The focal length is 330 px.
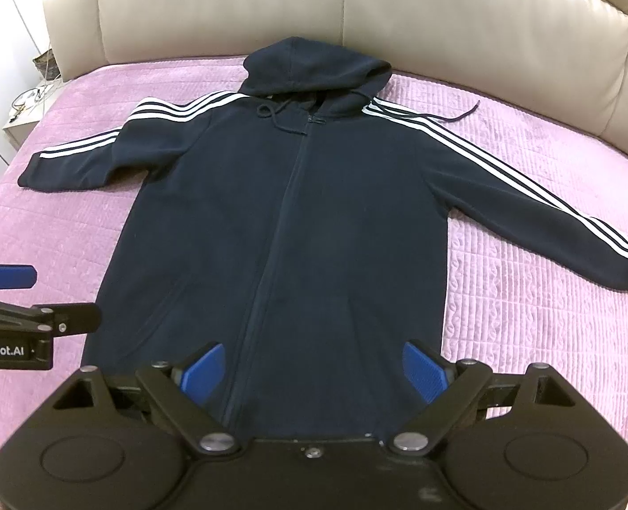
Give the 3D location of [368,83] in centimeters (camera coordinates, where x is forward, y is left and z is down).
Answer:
(59.7, -10.9, -34.6)

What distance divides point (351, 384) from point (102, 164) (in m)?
0.617

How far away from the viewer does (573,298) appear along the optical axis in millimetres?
424

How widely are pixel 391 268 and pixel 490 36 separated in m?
0.555

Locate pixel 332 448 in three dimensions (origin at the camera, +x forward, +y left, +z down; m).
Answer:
(0.054, -0.003, 0.036)

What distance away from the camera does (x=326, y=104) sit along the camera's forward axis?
605mm

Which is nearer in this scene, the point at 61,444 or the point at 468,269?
the point at 61,444

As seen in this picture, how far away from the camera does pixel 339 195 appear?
0.516 meters

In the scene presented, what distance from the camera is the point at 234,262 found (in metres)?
0.470

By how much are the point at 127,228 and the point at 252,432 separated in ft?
1.291

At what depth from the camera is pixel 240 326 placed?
1.399 ft

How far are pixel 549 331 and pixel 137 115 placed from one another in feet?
2.762

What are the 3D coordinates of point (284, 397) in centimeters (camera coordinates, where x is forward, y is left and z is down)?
(38.1, 3.6, 17.4)

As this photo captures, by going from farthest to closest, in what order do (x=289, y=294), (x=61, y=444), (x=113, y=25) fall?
(x=113, y=25) > (x=289, y=294) > (x=61, y=444)

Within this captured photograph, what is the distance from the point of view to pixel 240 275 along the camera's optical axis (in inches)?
18.11

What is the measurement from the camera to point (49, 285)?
1.566ft

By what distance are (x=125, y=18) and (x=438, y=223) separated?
0.910m

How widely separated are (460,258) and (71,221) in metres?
0.718

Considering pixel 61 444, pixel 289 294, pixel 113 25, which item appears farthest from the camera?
pixel 113 25

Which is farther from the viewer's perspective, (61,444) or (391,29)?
(391,29)

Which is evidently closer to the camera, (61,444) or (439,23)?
(61,444)

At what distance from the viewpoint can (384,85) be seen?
0.603 m

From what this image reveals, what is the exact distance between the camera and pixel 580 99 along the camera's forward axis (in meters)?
0.529
